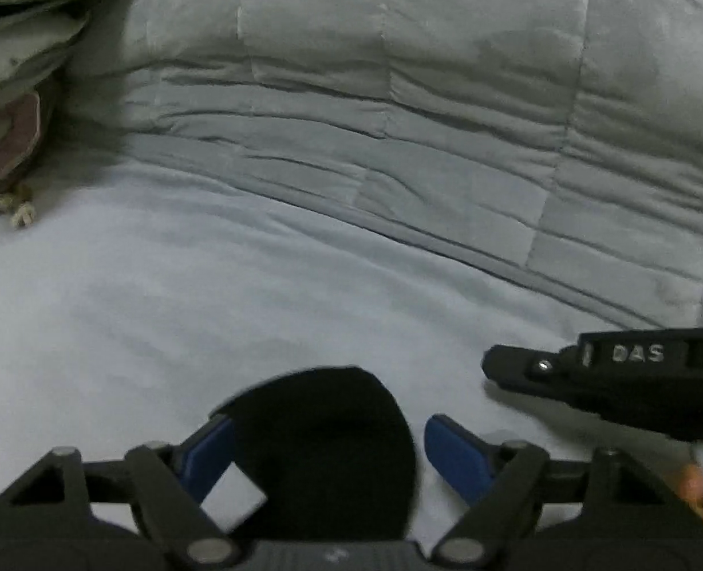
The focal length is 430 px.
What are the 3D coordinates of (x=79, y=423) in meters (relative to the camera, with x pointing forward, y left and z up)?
(0.169, 0.133, -0.065)

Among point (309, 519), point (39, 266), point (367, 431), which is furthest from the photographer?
point (39, 266)

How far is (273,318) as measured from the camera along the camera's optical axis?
0.750ft

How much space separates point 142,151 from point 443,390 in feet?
1.383

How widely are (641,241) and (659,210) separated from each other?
27mm

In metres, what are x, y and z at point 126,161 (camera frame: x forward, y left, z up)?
(0.436, 0.261, 0.151)

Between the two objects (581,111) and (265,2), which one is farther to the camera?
(265,2)

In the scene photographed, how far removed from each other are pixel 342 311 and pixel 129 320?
0.127 meters

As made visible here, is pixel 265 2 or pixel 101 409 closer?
pixel 101 409

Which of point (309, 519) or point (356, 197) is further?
point (356, 197)

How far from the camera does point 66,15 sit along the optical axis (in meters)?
0.400

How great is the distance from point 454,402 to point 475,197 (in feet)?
0.506

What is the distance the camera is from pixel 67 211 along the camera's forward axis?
1.164 feet

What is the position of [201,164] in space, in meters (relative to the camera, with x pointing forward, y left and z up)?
(0.390, 0.146, 0.121)

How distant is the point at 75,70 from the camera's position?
44.0cm

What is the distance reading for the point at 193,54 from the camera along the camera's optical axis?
0.362 m

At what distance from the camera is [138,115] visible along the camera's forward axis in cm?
42.6

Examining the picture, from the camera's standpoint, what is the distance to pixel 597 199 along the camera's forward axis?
0.253 m

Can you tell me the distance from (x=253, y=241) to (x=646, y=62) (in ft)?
0.992

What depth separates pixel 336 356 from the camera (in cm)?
20.9

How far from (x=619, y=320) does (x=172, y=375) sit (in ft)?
0.875

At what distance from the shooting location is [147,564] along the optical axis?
48mm

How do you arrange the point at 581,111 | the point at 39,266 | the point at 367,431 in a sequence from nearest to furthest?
the point at 367,431, the point at 581,111, the point at 39,266
